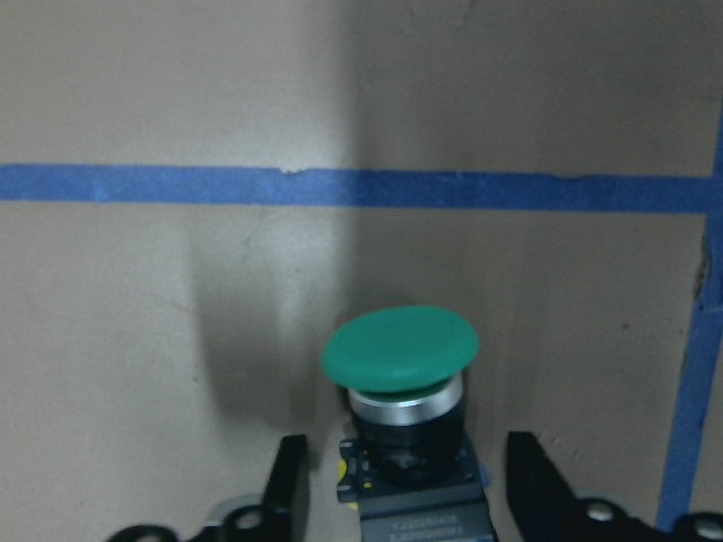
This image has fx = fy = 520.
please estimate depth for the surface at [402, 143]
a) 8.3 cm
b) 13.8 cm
b
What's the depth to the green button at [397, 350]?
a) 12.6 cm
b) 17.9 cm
a
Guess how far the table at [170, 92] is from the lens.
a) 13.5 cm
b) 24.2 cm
a
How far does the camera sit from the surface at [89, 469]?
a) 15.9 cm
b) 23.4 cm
a
